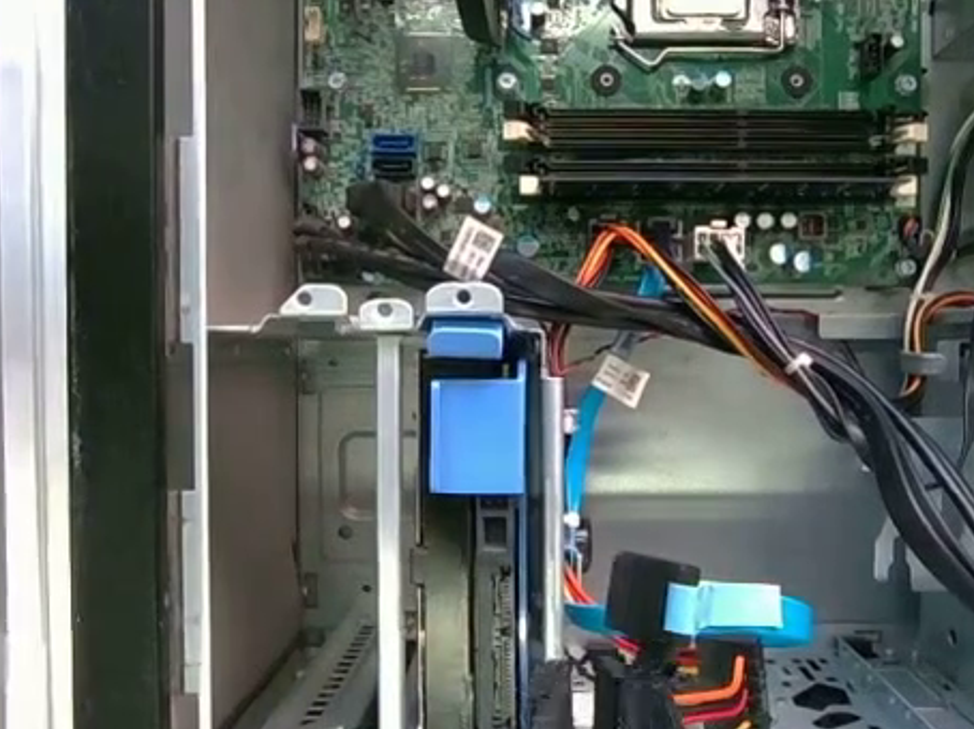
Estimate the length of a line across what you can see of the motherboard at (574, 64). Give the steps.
Real size ≈ 24.4 cm
Edges: (303, 64), (921, 64)
Apparent size = 921 - 303 = 618 px
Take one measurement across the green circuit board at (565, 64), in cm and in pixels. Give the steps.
Real size ≈ 24.4 cm
Edges: (303, 64), (921, 64)
Apparent size = 921 - 303 = 618 px
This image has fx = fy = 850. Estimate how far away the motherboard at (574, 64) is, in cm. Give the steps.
Depth = focal length × real size / apparent size = 850 × 24.4 / 618 = 33.6 cm
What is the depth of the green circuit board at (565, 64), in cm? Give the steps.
Depth = focal length × real size / apparent size = 850 × 24.4 / 618 = 33.6 cm
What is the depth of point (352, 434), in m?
0.35
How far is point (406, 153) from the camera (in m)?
0.33
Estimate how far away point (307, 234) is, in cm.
30.2
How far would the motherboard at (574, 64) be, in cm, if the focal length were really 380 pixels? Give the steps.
Depth = focal length × real size / apparent size = 380 × 24.4 / 618 = 15.0 cm
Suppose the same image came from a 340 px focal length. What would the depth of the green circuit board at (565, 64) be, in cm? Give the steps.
Depth = focal length × real size / apparent size = 340 × 24.4 / 618 = 13.4 cm
